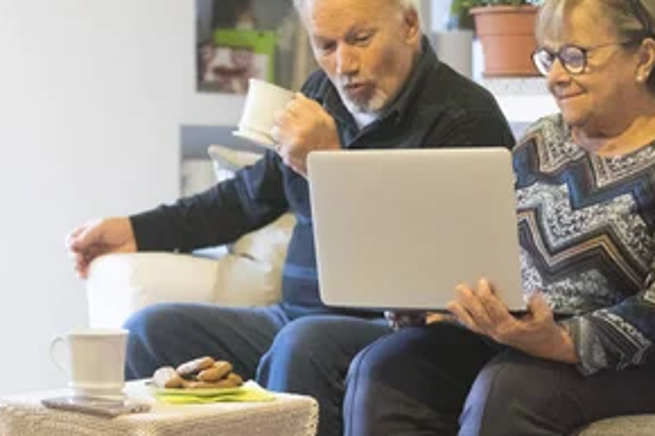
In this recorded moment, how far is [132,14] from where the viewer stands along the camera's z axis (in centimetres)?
465

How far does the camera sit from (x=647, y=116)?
8.47 feet

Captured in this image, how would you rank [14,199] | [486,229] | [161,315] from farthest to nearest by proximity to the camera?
[14,199] → [161,315] → [486,229]

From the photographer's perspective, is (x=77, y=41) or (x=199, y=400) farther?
(x=77, y=41)

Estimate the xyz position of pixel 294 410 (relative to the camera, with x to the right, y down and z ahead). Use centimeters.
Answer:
(-4, 26, 238)

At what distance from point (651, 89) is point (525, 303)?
17.1 inches

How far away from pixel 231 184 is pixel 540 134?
0.71m

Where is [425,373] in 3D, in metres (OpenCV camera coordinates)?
(0.14, 0.23, 2.54)

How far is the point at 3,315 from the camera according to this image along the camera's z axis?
14.5 feet

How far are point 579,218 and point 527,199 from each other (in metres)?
0.11

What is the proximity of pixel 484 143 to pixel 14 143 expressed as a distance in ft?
6.31

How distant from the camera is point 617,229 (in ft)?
8.16

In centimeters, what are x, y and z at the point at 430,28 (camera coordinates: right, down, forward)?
(31, -58, 534)

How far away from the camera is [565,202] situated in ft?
8.38

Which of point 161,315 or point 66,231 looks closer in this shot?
point 161,315

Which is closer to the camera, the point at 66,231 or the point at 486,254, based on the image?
the point at 486,254

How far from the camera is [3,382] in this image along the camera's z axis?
4416 millimetres

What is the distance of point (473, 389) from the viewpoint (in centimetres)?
243

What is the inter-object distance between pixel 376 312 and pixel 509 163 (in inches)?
29.3

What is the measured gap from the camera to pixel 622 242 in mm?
2488

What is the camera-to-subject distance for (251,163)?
3283 mm

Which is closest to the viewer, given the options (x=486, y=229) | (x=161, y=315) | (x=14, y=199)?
(x=486, y=229)

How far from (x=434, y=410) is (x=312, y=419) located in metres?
0.21
